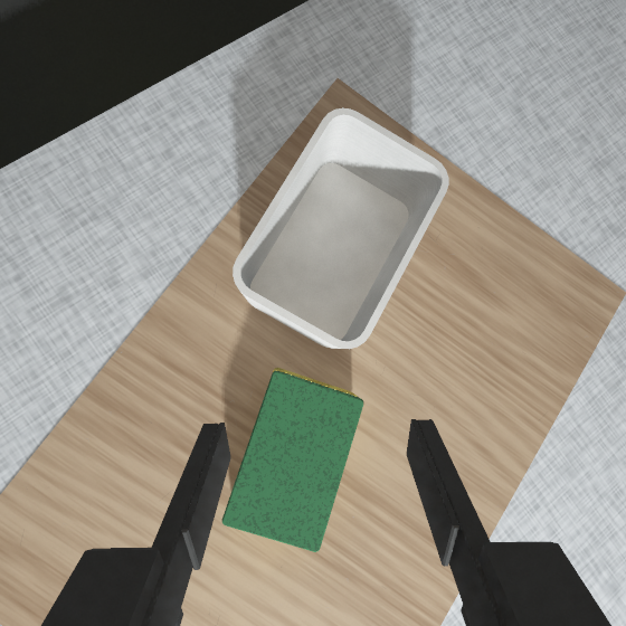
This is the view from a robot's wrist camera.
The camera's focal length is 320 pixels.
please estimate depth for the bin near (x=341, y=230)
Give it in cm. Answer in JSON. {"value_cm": 24.5}
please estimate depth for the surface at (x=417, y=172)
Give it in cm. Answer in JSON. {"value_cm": 21.3}
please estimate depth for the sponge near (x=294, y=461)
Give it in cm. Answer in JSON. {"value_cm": 19.5}
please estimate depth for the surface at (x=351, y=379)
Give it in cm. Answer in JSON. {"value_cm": 23.7}
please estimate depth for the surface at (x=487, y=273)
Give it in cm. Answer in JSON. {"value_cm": 25.6}
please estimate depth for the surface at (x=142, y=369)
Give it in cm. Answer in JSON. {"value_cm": 22.4}
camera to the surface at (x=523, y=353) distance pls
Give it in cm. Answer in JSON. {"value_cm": 25.2}
